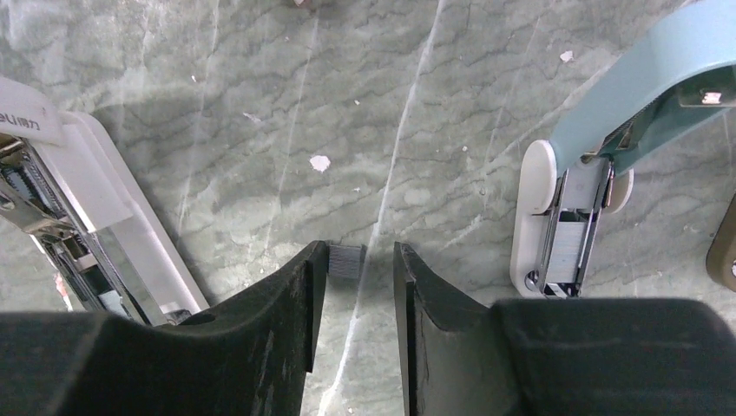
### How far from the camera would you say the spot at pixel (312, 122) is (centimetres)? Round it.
About 14 centimetres from the camera.

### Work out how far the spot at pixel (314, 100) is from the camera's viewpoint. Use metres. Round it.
Around 0.14 metres.

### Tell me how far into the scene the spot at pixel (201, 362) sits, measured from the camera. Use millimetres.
Depth: 52 millimetres.

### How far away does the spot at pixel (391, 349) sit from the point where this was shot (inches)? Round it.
Around 6 inches.

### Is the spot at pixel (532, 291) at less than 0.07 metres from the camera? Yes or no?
No

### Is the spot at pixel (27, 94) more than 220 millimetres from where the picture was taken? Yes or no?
No

